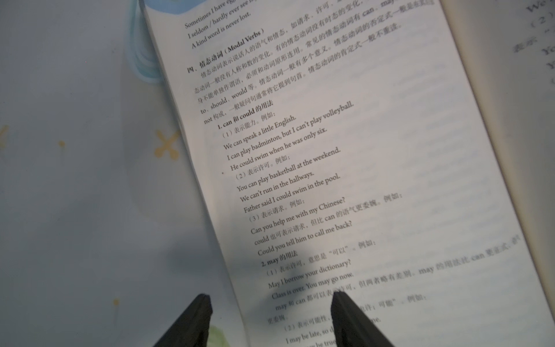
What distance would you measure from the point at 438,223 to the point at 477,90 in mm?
73

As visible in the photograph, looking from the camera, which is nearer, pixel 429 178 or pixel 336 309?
pixel 336 309

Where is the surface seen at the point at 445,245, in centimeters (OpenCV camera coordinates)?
(9.8, 3.4, 11.0)

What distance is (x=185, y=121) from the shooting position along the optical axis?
0.432ft

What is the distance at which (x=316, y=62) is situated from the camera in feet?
0.40

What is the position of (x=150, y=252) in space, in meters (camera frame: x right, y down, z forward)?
(-0.085, 0.046, 0.135)

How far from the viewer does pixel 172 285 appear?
134mm

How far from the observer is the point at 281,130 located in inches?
4.87

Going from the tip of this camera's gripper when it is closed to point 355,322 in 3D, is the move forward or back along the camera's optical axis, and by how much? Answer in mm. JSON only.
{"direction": "back", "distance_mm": 26}

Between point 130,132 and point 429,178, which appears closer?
point 429,178

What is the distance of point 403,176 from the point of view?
0.373 feet

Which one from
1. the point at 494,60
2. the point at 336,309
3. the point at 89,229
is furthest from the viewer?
the point at 89,229

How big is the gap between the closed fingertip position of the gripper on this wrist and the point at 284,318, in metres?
0.05

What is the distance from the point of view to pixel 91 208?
0.458 feet

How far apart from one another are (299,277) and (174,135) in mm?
122

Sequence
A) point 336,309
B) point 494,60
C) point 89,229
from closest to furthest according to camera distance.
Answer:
point 336,309
point 494,60
point 89,229

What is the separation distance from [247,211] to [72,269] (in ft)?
0.45

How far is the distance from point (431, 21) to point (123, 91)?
201 mm

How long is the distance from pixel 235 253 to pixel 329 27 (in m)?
0.15

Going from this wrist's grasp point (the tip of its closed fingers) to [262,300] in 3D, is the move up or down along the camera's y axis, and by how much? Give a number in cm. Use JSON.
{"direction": "down", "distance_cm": 2.3}

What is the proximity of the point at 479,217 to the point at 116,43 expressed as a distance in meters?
0.25

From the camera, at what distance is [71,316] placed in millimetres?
142

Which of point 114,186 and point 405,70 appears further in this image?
point 114,186

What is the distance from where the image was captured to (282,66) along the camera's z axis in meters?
0.12

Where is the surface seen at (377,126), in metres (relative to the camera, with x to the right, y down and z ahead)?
(0.063, -0.031, 0.116)

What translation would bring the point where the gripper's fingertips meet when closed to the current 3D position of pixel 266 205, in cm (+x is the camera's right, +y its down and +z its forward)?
(-0.4, -3.6, 3.1)

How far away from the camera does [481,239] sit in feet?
0.36
